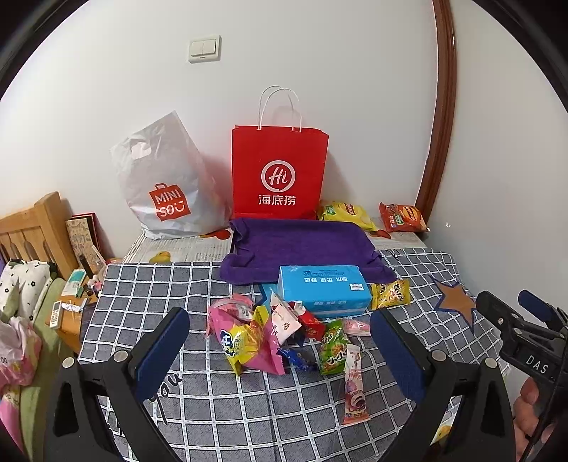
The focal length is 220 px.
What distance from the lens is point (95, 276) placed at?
567mm

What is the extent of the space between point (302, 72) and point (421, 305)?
63.1cm

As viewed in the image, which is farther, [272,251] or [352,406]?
[272,251]

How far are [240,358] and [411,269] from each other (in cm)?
46.8

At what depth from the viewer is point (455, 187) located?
0.551 meters

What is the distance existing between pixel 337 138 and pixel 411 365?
0.624 meters

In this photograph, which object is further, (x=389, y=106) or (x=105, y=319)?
(x=389, y=106)

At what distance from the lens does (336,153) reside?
58.9 centimetres

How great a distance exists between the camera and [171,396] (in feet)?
0.734

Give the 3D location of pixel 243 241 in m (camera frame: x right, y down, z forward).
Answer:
(-0.089, -0.014, 0.527)

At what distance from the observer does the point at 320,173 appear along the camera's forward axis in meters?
0.509

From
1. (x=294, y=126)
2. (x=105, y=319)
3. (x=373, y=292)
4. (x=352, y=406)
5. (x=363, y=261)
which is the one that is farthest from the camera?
(x=294, y=126)

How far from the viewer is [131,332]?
11.51 inches

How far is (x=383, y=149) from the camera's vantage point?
23.19 inches

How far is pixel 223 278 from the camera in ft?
1.371

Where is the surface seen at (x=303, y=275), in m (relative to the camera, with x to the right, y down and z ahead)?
(0.040, 0.050, 0.370)

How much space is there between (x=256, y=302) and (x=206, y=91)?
0.524m

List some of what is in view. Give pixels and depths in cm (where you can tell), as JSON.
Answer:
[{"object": "blue tissue pack", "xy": [323, 291], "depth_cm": 34.7}, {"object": "red paper bag", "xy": [279, 174], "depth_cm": 50.9}, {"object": "grey MINISO plastic bag", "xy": [167, 185], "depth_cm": 43.5}, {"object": "purple cloth-lined tray", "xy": [302, 249], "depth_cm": 52.9}, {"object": "wooden headboard", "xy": [32, 227]}]
